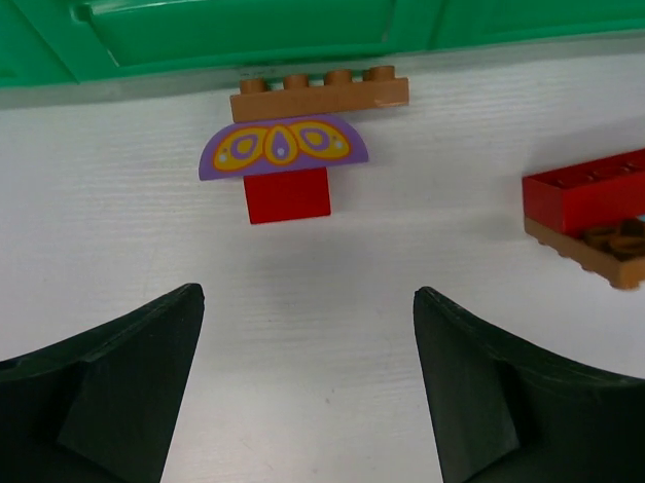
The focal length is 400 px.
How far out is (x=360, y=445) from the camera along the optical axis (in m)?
0.235

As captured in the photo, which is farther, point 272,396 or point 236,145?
point 272,396

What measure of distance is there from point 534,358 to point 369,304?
12.5 centimetres

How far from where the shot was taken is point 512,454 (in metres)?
0.071

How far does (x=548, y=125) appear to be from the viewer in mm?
181

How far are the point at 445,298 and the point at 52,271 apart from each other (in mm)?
176

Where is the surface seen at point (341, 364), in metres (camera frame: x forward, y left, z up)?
(0.215, -0.010, -0.066)

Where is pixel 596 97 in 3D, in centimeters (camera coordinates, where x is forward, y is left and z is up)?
(17.8, -12.1, 6.4)

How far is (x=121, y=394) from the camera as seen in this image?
89 millimetres

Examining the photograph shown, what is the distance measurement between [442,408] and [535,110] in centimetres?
13.8

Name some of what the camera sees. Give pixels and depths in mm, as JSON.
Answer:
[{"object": "brown brick", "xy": [319, 96], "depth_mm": 140}, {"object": "green tray", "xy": [252, 31], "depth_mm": 124}]

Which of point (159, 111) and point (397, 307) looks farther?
point (397, 307)

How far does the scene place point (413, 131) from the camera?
0.580 feet

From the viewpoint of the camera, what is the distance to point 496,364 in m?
0.078

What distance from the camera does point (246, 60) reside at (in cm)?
13.5

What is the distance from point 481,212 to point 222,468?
205mm

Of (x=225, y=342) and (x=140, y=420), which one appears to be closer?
(x=140, y=420)

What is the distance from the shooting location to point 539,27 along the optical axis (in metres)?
0.135
